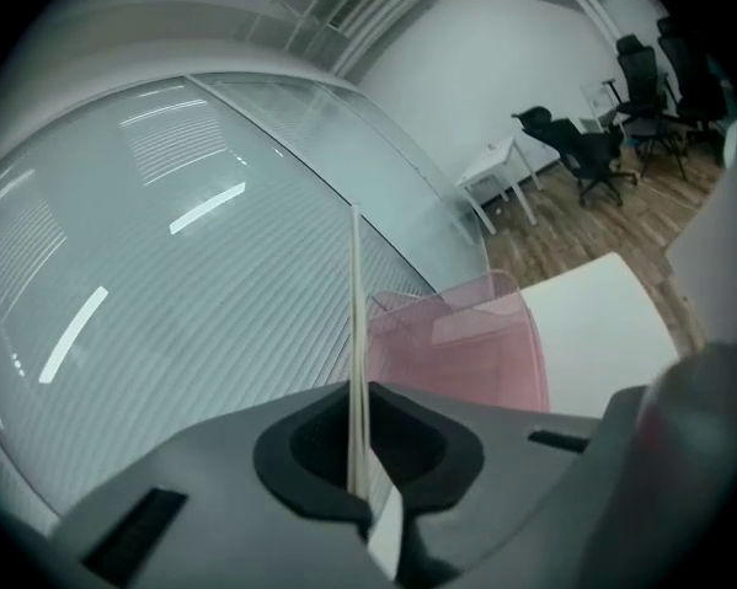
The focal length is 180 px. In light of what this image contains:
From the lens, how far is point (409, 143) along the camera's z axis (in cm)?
178.3

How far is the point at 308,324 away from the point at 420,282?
0.505 metres

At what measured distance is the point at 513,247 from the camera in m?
1.625

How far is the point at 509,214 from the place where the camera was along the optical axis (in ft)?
6.476

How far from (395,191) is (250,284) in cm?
88.5

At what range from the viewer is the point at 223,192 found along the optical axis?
13.79 inches

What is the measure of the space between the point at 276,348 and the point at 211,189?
41.3cm

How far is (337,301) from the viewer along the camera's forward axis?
0.463 meters

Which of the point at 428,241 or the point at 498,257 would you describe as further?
the point at 498,257

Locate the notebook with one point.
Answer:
(356, 339)

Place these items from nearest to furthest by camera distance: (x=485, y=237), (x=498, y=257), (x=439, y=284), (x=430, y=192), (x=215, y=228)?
(x=215, y=228)
(x=439, y=284)
(x=430, y=192)
(x=498, y=257)
(x=485, y=237)

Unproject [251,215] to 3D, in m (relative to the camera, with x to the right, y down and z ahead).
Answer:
(-0.282, -0.192, 0.385)

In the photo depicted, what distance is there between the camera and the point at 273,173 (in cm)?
46.5

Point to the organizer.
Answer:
(474, 349)

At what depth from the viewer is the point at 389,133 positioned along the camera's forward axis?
1.452 metres

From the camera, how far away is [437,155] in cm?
220.6

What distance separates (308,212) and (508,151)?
2.120 metres

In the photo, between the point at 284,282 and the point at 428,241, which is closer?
the point at 284,282

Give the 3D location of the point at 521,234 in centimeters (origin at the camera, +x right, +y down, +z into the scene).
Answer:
(164.9, -65.0, 164.2)
